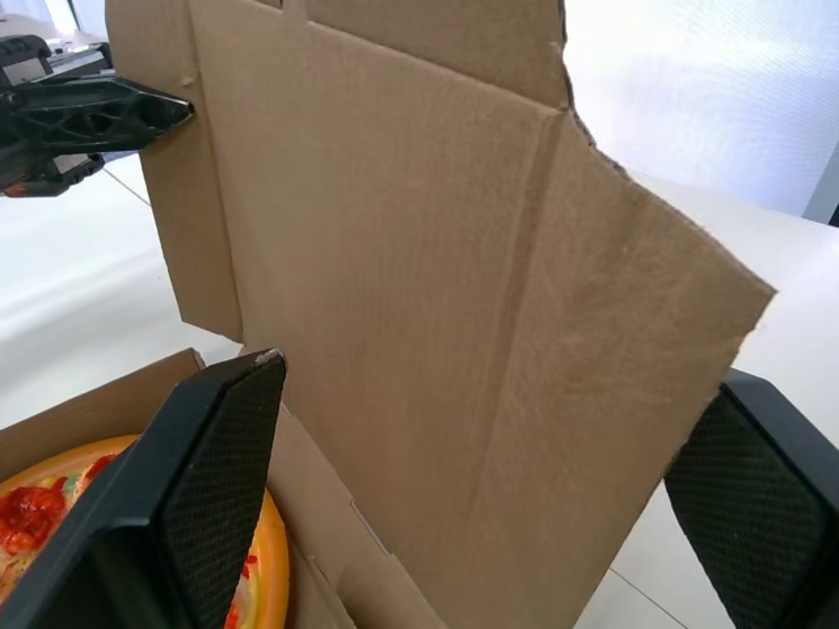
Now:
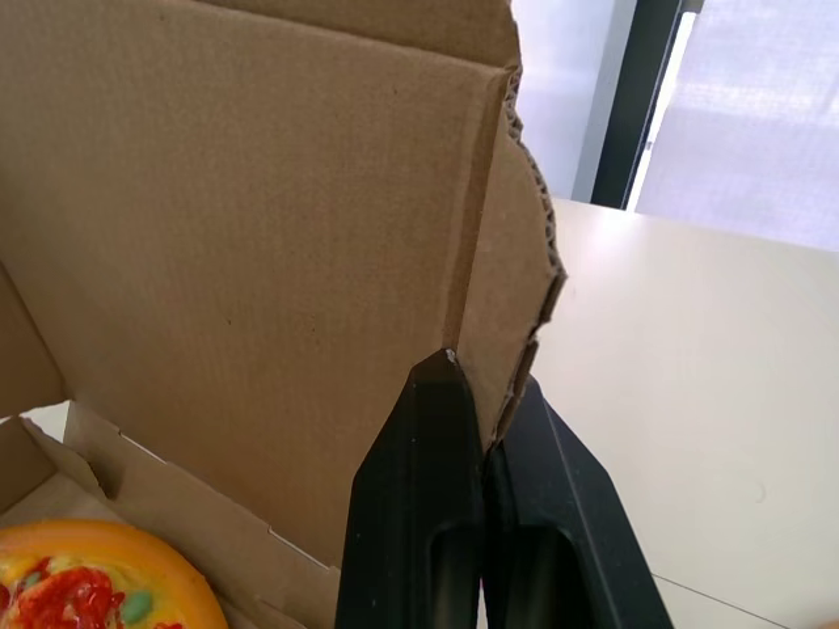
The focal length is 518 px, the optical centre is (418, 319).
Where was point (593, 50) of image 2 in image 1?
out of view
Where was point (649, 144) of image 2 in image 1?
out of view
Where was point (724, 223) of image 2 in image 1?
out of view
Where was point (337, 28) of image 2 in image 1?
moved
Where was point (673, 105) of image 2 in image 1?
out of view
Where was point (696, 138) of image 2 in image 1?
out of view
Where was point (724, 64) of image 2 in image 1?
out of view
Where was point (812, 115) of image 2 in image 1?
out of view
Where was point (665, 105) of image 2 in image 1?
out of view
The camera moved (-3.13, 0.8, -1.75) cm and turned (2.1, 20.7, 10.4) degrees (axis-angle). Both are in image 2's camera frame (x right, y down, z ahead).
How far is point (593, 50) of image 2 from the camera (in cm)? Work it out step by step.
Same point in image 1: out of view, so can't triangulate
Depth by eye: about 61.6 cm
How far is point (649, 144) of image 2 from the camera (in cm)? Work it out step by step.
Same point in image 1: out of view, so can't triangulate
Depth by eye: about 66.4 cm
